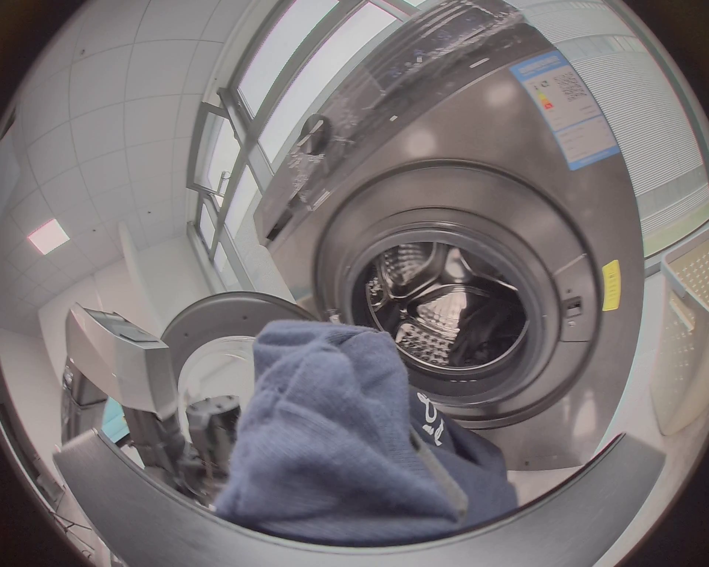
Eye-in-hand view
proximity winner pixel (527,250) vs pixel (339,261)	pixel (527,250)
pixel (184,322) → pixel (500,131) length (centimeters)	53
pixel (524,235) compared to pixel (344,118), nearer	pixel (524,235)
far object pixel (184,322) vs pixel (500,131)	pixel (184,322)
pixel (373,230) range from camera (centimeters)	25
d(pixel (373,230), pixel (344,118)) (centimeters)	15
